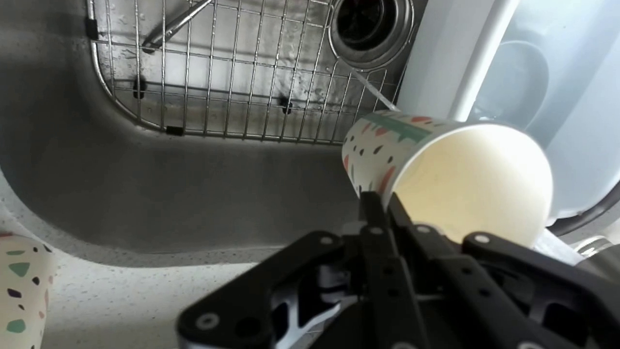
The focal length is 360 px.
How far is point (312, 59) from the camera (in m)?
0.490
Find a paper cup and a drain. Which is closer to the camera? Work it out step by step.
Paper cup: at (466, 171), depth ≈ 20.2 cm
Drain: at (371, 28), depth ≈ 51.6 cm
Compare the depths: 20.2 < 51.6
Closer: paper cup
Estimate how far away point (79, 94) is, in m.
0.385
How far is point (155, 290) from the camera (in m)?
0.324
